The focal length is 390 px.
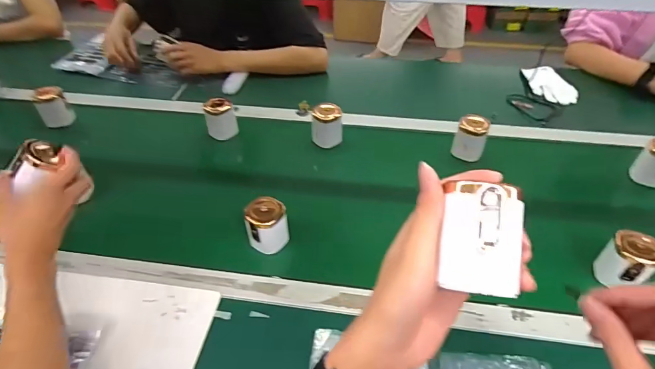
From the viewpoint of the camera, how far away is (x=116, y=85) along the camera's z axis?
1084mm

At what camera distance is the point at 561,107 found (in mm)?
895

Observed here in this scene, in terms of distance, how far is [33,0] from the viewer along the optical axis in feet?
3.845

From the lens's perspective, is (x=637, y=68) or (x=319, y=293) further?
(x=637, y=68)

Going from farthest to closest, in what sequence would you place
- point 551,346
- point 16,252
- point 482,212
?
point 551,346 > point 16,252 > point 482,212

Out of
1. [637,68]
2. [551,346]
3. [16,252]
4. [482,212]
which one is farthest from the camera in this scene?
[637,68]

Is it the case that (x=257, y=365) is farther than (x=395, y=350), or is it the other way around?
(x=257, y=365)

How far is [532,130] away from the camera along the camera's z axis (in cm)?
84.3

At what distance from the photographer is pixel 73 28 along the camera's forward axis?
5.362 feet

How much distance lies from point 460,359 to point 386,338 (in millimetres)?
284

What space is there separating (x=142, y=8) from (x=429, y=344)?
1.281m

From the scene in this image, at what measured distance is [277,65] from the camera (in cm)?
101.4

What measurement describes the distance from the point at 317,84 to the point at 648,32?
866mm

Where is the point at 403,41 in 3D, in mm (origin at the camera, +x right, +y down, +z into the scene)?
(464, -876, 2402)

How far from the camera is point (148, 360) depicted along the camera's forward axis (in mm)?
502

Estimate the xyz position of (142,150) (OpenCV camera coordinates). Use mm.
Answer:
(-480, -87, 1014)

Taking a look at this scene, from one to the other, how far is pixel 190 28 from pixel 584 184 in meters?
1.149

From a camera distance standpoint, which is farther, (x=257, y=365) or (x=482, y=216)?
(x=257, y=365)

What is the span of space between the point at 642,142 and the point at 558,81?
0.289 metres

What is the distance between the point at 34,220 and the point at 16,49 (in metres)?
0.999

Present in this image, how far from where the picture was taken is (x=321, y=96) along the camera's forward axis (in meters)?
1.034

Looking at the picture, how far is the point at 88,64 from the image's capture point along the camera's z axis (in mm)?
1043

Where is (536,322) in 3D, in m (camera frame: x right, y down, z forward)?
(0.285, 0.188, 0.532)
